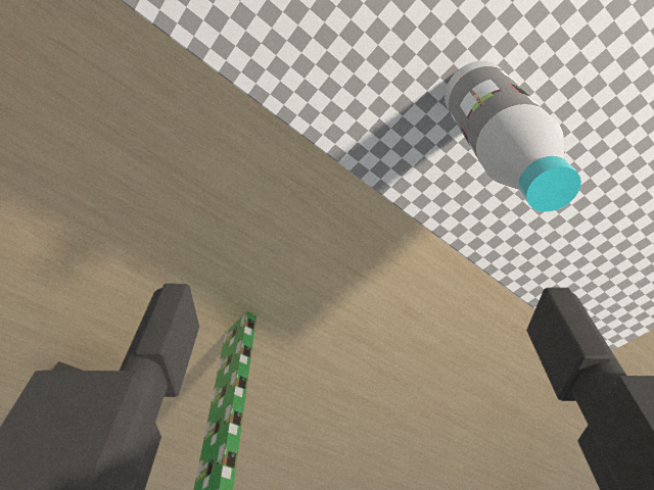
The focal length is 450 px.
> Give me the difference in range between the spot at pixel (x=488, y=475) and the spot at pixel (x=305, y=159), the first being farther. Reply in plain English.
The distance from the camera to the spot at pixel (x=488, y=475) exceeds that to the spot at pixel (x=305, y=159) by 1171 mm.
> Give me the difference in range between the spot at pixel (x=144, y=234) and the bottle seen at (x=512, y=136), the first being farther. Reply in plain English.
The distance from the camera to the spot at pixel (x=144, y=234) exceeds that to the bottle seen at (x=512, y=136) by 1039 mm.
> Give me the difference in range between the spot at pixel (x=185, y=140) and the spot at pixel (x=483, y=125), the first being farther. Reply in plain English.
The distance from the camera to the spot at pixel (x=185, y=140) exceeds that to the spot at pixel (x=483, y=125) by 834 mm.
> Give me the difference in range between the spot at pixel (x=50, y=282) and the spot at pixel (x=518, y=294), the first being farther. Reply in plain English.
The distance from the camera to the spot at pixel (x=50, y=282) exceeds that to the spot at pixel (x=518, y=294) by 892 mm.
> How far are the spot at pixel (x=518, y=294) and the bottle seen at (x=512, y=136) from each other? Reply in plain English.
The direct distance between the spot at pixel (x=518, y=294) and the bottle seen at (x=512, y=136) works out to 308 mm.
